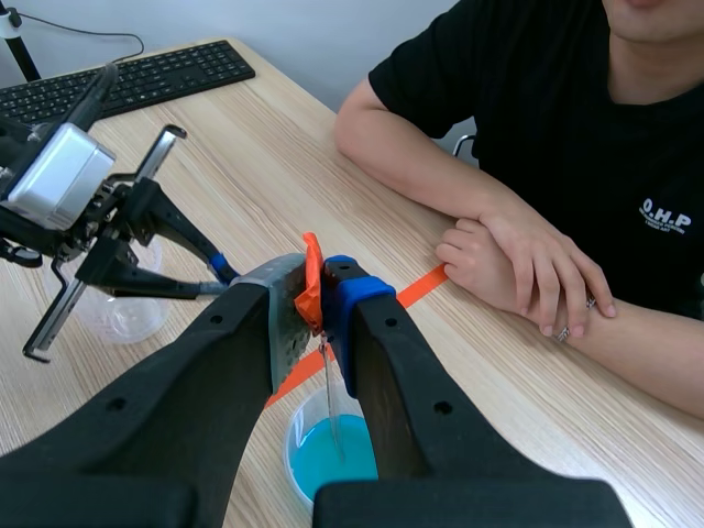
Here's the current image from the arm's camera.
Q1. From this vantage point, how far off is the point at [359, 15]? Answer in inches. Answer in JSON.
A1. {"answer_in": 31.1}

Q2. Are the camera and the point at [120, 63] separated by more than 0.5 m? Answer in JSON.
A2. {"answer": true}

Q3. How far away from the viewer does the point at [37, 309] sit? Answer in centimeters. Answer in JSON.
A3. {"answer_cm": 43.1}

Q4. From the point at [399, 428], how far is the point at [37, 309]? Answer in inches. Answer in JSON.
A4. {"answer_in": 19.4}

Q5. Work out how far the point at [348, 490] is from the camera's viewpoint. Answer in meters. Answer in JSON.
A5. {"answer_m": 0.045}

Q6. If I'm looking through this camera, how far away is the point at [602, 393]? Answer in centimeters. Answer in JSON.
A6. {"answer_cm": 43.1}

